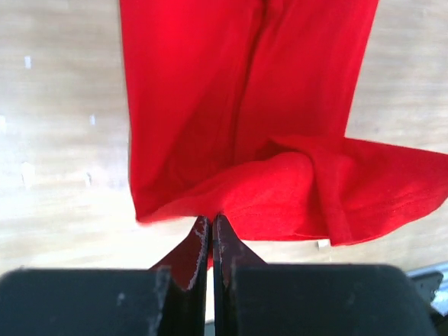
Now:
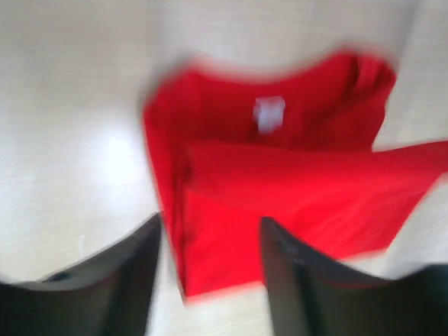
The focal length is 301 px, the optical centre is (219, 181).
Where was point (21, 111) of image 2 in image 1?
out of view
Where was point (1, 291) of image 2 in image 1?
on the gripper
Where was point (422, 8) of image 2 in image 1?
out of view
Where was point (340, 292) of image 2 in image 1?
on the gripper
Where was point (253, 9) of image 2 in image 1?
out of view
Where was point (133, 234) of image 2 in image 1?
on the gripper
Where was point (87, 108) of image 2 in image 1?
out of view
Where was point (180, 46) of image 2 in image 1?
out of view
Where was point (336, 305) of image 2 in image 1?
on the gripper
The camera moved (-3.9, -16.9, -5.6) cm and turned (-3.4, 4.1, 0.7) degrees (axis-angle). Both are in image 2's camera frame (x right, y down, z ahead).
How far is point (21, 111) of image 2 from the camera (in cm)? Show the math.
Match in image 1: out of view, so can't triangulate
Depth ≈ 19.3 cm
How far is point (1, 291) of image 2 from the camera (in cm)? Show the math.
Match in image 1: it moves with the camera, so can't triangulate
Depth ≈ 4.2 cm
